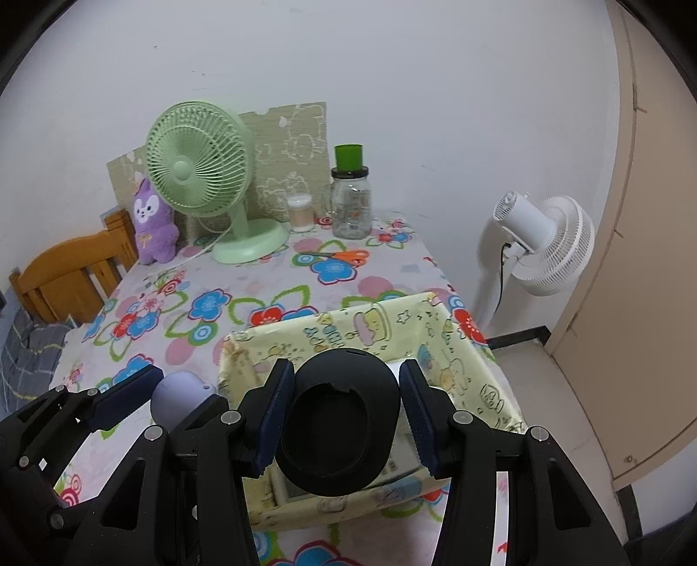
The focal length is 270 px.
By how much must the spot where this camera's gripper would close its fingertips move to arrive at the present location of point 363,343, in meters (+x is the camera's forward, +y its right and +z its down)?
(0.121, 0.015, 0.006)

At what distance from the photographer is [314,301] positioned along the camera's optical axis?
1.289ft

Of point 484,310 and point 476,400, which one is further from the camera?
point 484,310

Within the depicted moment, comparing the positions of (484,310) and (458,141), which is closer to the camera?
(458,141)

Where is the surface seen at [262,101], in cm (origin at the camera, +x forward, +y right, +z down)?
(44.4, -18.1, -42.5)

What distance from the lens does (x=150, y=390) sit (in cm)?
11.5

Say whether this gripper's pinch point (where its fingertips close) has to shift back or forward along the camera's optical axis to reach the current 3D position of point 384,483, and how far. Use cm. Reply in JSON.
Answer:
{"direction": "forward", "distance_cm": 4.5}

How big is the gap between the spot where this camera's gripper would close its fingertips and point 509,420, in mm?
118

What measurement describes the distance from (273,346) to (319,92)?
1.747 ft

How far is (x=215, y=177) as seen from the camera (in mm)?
347

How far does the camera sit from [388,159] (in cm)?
56.5

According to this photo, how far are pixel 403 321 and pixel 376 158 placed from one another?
469mm

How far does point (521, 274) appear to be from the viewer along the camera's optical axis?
585 millimetres

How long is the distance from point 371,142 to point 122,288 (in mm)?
671

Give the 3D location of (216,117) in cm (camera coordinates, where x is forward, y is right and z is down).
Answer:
(29.2, -18.9, -26.4)

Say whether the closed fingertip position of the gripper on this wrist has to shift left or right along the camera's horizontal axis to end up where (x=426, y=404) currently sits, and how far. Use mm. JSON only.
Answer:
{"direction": "right", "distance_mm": 26}

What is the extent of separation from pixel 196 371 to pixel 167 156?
33.2 cm

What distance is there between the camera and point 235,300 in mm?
406

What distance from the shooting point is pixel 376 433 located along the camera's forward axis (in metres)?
0.10

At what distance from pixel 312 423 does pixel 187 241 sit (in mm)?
671

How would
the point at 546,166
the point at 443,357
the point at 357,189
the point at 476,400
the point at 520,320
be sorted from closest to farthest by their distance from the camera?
the point at 476,400 → the point at 443,357 → the point at 357,189 → the point at 546,166 → the point at 520,320

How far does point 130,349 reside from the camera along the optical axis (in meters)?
0.33

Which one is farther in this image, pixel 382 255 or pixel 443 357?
pixel 382 255

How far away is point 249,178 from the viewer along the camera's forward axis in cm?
38.6

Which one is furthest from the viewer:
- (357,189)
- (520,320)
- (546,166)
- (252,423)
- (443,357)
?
(520,320)

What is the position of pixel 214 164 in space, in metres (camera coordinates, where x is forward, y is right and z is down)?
(0.335, -0.200, -0.204)

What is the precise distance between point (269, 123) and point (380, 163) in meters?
0.27
